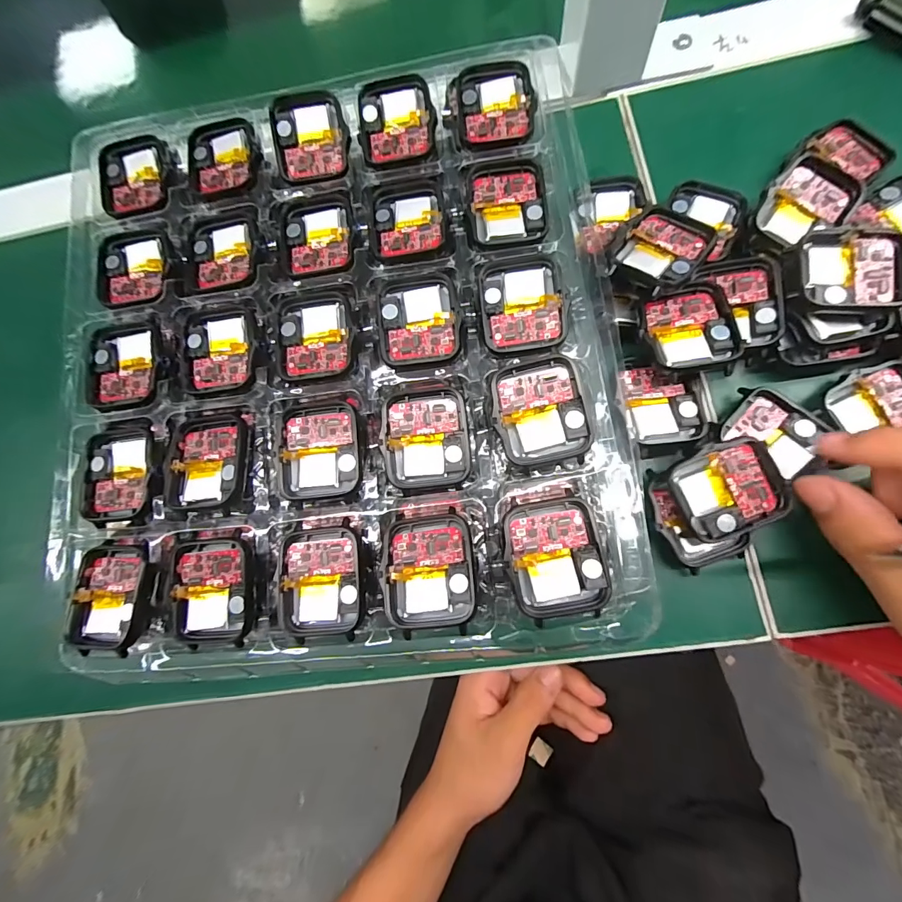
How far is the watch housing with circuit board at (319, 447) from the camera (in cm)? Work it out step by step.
Edge pixels: (319, 407), (319, 499)
Physical size ≈ 4.1 cm
Size in pixels = 499 − 407 = 92 px
Focal length ≈ 410 px
Depth = focal length × physical size / size in pixels = 410 × 4.1 / 92 = 18.3 cm
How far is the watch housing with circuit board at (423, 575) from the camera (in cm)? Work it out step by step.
Edge pixels: (432, 517), (432, 628)
Physical size ≈ 4.5 cm
Size in pixels = 628 − 517 = 111 px
Depth = focal length × physical size / size in pixels = 410 × 4.5 / 111 = 16.6 cm
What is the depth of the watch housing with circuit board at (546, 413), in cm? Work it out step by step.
Edge pixels: (530, 365), (553, 462)
Physical size ≈ 4.2 cm
Size in pixels = √((553 − 530)² + (462 − 365)²) = 100 px
Depth = focal length × physical size / size in pixels = 410 × 4.2 / 100 = 17.2 cm
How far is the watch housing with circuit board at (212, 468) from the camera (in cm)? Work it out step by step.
Edge pixels: (207, 417), (207, 509)
Physical size ≈ 4.1 cm
Size in pixels = 509 − 417 = 92 px
Depth = focal length × physical size / size in pixels = 410 × 4.1 / 92 = 18.3 cm
